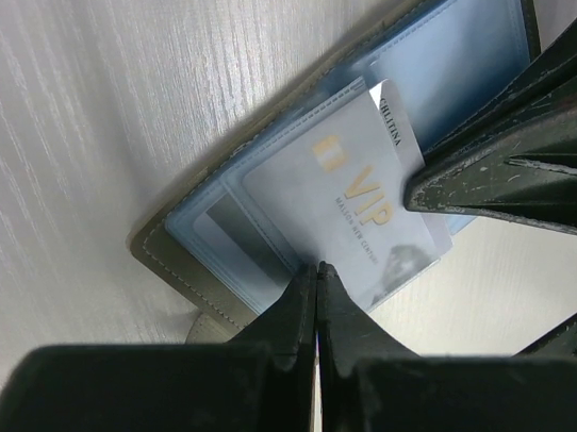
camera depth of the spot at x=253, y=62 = 12 centimeters
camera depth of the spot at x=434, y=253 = 17 centimeters
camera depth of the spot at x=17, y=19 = 9 centimeters
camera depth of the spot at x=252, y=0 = 11 centimeters
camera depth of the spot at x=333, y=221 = 14 centimeters
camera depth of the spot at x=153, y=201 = 12 centimeters
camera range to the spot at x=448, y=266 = 21 centimeters
